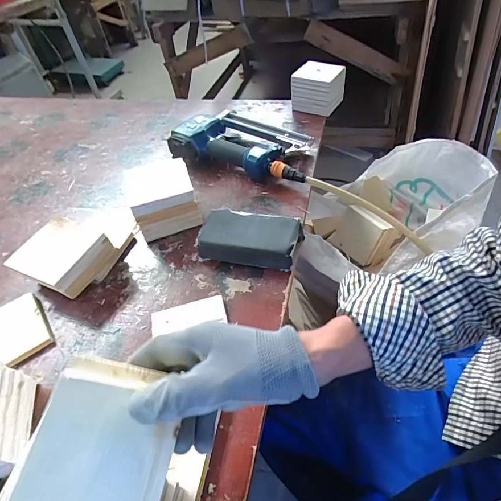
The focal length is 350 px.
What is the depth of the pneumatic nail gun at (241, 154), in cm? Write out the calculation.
Edges: (189, 118), (305, 152)
Actual size ~ 22.7 cm
Size in the image = sqrt((305 - 189)**2 + (152 - 118)**2) = 121 px
Distance from the camera = focal length * actual size / size in the image = 350 * 22.7 / 121 = 65.7 cm
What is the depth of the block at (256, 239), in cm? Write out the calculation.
Edges: (200, 228), (301, 240)
Actual size ~ 14.7 cm
Size in the image = sqrt((301 - 200)**2 + (240 - 228)**2) = 102 px
Distance from the camera = focal length * actual size / size in the image = 350 * 14.7 / 102 = 50.4 cm
